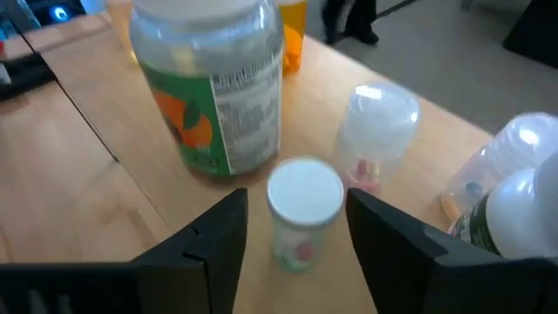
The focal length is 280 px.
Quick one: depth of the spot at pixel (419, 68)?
176.9 cm
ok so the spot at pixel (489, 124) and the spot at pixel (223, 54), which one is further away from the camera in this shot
the spot at pixel (489, 124)
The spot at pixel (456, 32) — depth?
203.8 cm
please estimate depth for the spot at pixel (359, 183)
15.8 cm
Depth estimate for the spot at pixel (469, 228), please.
9.9 cm
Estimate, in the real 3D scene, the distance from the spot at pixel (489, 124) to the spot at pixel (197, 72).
180.1 cm
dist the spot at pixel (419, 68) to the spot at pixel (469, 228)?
194.9 cm
